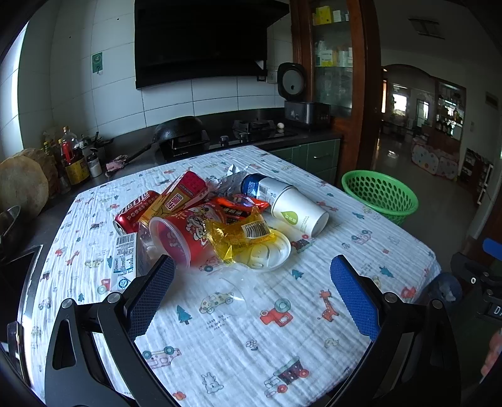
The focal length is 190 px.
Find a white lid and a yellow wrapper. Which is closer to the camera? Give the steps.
White lid: pixel (265, 256), depth ≈ 28.9 cm
Yellow wrapper: pixel (229, 240), depth ≈ 25.2 cm
Depths: 25.2 < 28.9
Closer to the camera: yellow wrapper
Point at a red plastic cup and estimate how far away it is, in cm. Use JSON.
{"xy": [178, 235], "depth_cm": 23.5}
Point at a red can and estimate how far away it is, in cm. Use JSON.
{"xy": [126, 224], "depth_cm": 29.5}
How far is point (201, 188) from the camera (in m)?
0.351
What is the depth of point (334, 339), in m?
0.173
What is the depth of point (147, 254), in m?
0.284
